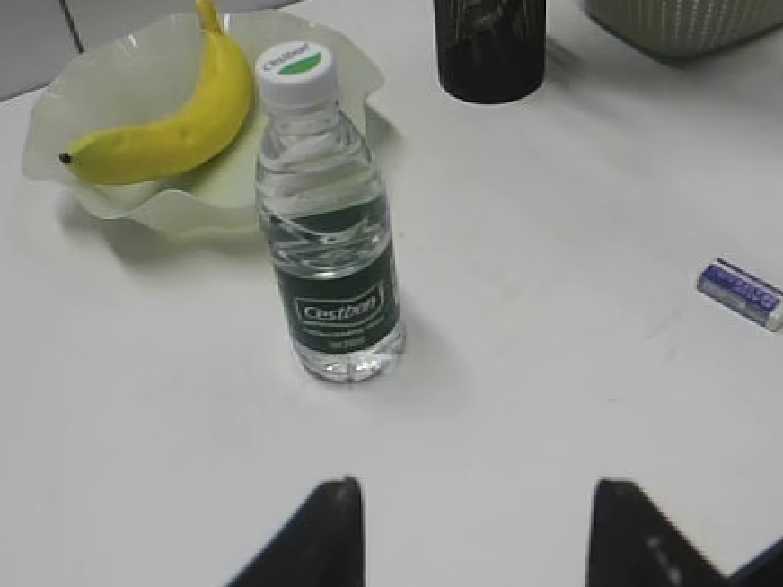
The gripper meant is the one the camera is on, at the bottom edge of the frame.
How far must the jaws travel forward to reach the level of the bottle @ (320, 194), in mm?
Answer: 262
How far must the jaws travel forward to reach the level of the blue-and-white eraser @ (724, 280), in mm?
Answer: 351
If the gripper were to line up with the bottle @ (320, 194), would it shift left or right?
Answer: left
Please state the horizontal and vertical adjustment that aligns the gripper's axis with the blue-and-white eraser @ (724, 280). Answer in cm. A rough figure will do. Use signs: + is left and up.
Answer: [-14, -8]
